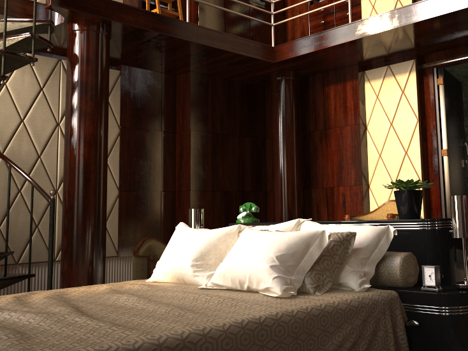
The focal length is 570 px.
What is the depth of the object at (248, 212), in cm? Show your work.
Opposite edges: (236, 220), (259, 220)
Actual size ≈ 15.1 cm
Size in pixels = 259 - 236 = 23 px
Depth = focal length · actual size / size in pixels = 570 · 15.1 / 23 = 374.2 cm
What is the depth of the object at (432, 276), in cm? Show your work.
Opposite edges: (431, 265), (431, 290)
Actual size ≈ 10.7 cm
Size in pixels = 290 - 265 = 25 px
Depth = focal length · actual size / size in pixels = 570 · 10.7 / 25 = 244.0 cm
